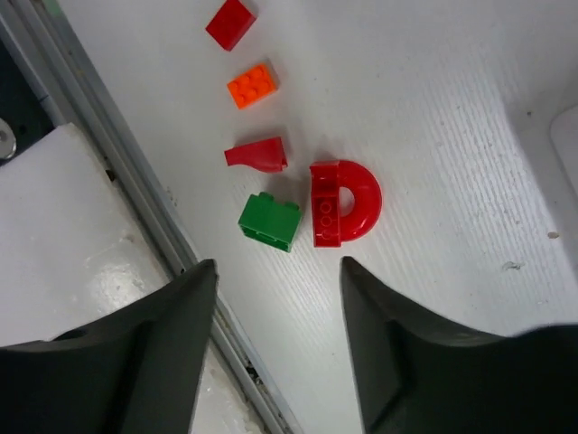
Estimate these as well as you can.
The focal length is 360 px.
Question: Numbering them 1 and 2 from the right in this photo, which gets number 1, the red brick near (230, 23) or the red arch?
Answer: the red arch

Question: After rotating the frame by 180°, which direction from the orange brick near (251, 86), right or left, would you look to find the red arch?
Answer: left

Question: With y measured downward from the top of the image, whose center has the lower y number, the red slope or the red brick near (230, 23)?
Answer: the red brick

